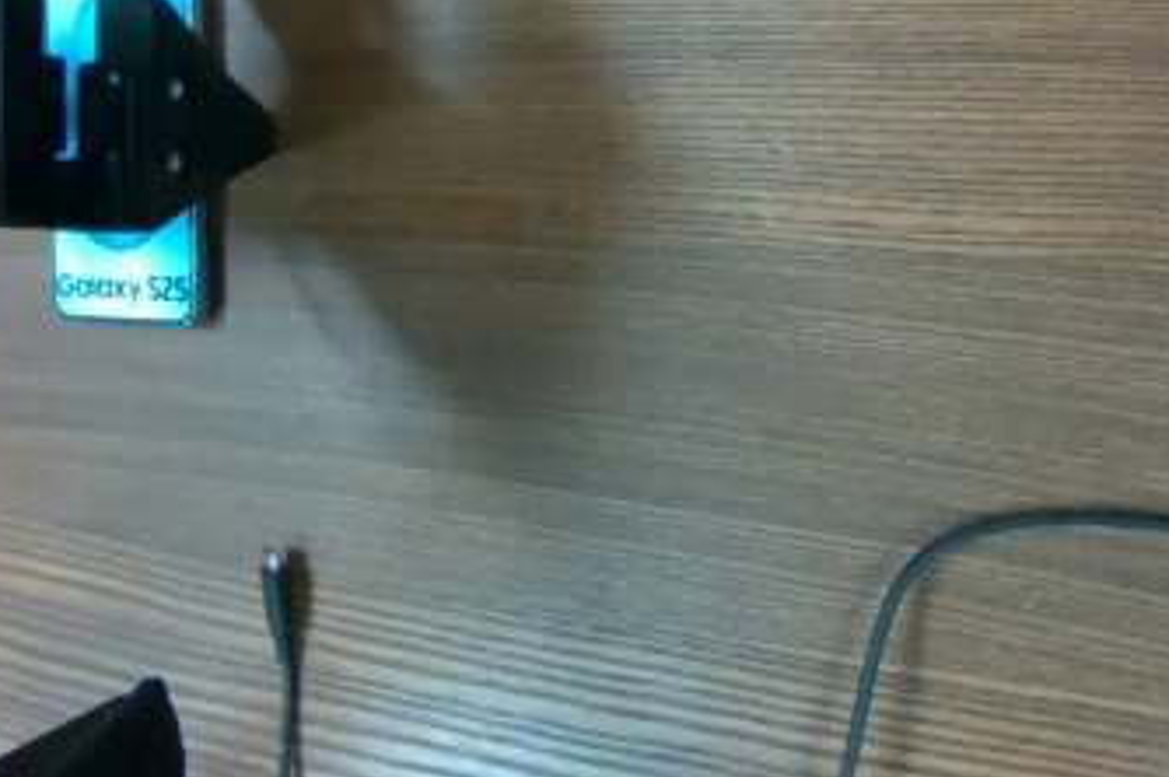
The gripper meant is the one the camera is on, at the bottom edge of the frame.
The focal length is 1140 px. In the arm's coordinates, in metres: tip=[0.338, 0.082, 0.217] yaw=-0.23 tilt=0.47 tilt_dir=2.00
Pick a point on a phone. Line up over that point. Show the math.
Phone: pixel (134, 278)
Spot straight below the gripper: (981, 422)
Offset right in the picture ≈ -0.291 m
Offset up in the picture ≈ 0.038 m
Picture right, in the arm's axes = (cos(yaw), sin(yaw)) = (cos(-0.23), sin(-0.23)) = (0.974, -0.228)
Picture up, in the arm's axes = (-sin(yaw), cos(yaw)) = (0.228, 0.974)
Move = offset right × picture right + offset up × picture up = -0.291 × (0.974, -0.228) + 0.038 × (0.228, 0.974) = (-0.275, 0.103) m
Goal = tip + move = (0.338, 0.082) + (-0.275, 0.103) = (0.063, 0.185) m
Length of the move = √((-0.275)² + 0.103²) = 0.294 m
Lined up to begin with (within 0.02 m)? 0.294 ≥ 0.02, so no
